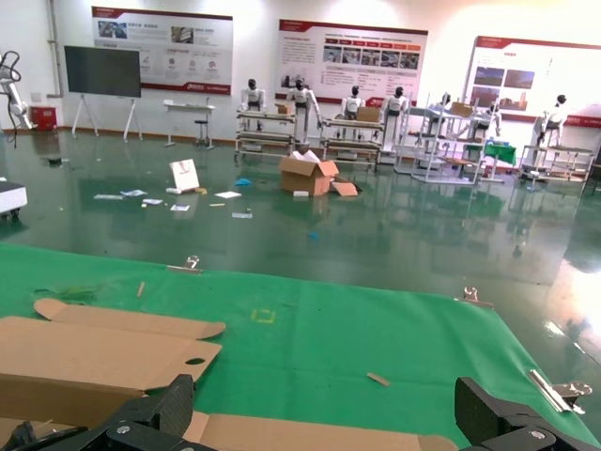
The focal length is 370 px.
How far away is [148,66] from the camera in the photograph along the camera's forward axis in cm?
572.0

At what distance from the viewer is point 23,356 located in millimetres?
432

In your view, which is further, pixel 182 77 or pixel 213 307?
pixel 182 77

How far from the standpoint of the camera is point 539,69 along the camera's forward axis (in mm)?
5099

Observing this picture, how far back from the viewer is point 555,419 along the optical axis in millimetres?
459

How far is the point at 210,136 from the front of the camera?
6033mm

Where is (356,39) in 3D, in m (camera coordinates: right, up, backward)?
(0.795, 2.775, -5.399)

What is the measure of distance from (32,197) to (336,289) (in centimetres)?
385.1

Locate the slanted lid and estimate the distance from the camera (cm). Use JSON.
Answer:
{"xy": [310, 435], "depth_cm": 40.5}

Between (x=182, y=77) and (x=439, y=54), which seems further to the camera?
(x=182, y=77)

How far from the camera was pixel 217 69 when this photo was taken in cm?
567.4

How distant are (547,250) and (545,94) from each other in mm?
3004

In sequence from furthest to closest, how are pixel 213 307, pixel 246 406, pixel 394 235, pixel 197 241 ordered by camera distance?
pixel 394 235, pixel 197 241, pixel 213 307, pixel 246 406

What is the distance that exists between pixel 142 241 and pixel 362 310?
8.432ft

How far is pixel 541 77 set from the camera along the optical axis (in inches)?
201.70

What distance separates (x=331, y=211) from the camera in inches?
155.57

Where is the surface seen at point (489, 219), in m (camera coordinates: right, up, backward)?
(2.112, 0.097, -4.129)

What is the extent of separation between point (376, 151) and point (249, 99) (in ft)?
7.00
